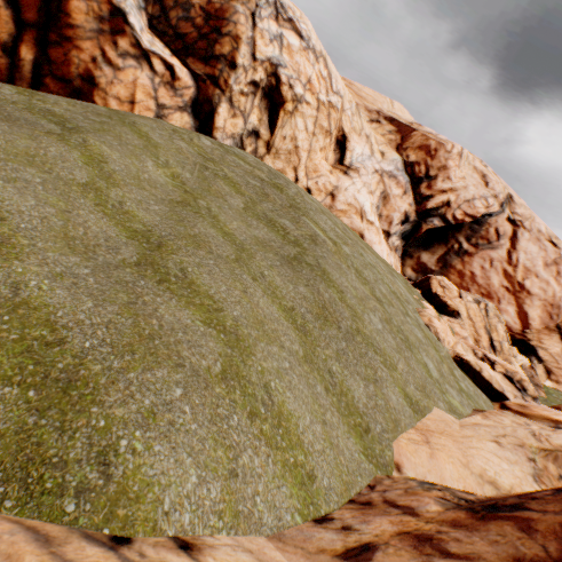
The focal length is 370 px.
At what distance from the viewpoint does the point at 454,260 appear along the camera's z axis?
38.1 meters

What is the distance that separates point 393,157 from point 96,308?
3455 cm

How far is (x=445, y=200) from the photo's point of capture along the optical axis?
35.0 meters

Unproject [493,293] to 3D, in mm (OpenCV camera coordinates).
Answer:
(22014, 1114, 38085)

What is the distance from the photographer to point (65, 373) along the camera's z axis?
4638 millimetres

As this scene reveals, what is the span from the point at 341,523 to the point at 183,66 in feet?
69.3

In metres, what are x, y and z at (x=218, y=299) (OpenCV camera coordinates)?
(-1.33, 0.35, 7.85)

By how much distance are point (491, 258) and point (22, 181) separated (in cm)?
4110

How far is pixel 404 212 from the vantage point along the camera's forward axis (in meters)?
34.5

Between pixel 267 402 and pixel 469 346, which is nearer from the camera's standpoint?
pixel 267 402

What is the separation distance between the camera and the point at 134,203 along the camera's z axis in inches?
390

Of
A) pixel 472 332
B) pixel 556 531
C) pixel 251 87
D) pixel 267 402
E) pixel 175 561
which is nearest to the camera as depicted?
pixel 175 561

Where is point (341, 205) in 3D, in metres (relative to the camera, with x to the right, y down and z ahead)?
(4.88, -6.18, 28.92)

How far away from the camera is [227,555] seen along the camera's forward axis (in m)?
3.79

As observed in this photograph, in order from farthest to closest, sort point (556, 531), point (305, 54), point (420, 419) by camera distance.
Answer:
point (305, 54) → point (420, 419) → point (556, 531)

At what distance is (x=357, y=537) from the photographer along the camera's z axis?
4717 mm

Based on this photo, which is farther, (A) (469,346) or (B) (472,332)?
(B) (472,332)

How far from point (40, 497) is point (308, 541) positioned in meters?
2.95

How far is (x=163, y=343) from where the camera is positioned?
5774 mm

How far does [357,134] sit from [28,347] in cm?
3187

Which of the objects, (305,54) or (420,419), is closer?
(420,419)

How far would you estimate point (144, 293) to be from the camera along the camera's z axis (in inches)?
264

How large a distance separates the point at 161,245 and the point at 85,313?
10.7ft
